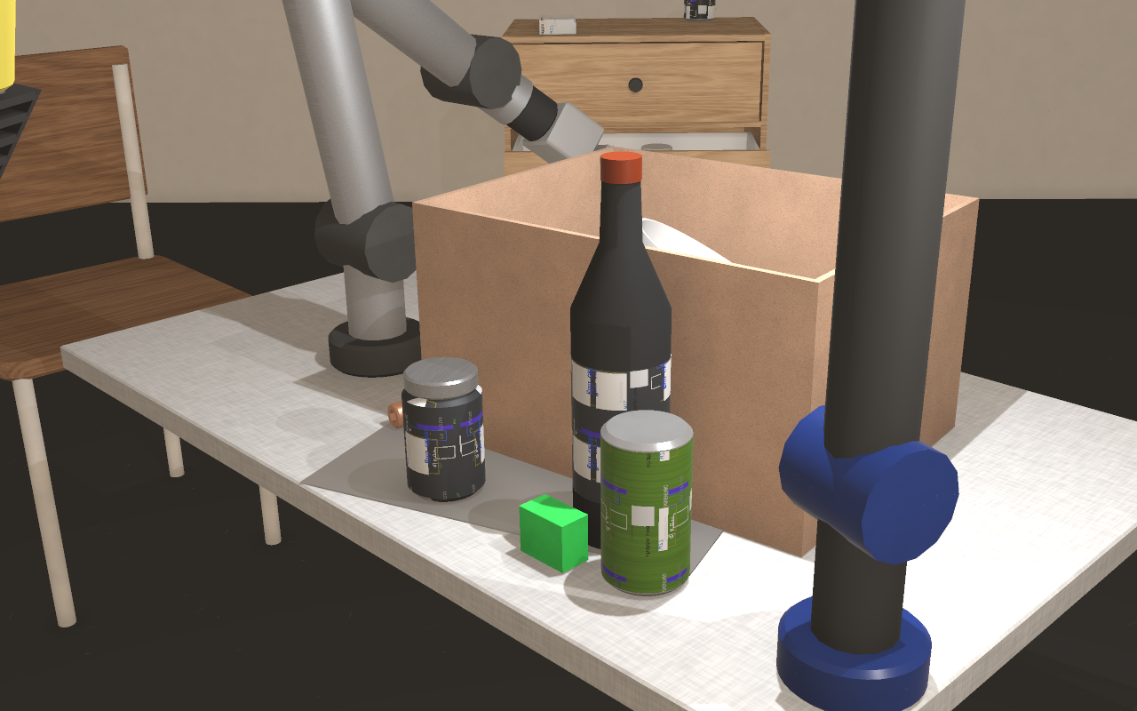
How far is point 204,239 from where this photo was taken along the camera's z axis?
4.172 m

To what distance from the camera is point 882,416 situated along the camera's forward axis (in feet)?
2.329

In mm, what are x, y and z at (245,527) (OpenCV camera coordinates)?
(-602, 320, 2301)

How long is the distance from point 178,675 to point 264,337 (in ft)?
2.363

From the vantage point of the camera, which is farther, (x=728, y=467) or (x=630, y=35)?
(x=630, y=35)

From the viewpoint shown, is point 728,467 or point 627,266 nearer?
point 627,266

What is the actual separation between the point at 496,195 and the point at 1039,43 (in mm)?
3720

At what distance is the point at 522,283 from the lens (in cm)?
104.2

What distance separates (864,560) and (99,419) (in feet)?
7.806

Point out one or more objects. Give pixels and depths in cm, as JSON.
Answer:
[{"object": "bottle", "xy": [616, 331], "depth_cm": 89.1}, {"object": "jar", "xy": [443, 429], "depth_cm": 100.5}]

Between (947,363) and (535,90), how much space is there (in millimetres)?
623

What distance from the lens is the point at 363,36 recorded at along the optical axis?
14.488 ft

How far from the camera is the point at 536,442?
1.088 m

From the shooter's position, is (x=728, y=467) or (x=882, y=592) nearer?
(x=882, y=592)

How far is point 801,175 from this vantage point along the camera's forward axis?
3.869 feet

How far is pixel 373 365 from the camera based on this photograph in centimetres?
129.3

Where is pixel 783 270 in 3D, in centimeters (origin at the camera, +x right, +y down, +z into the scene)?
(21.3, -8.4, 122.3)

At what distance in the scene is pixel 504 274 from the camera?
1052mm
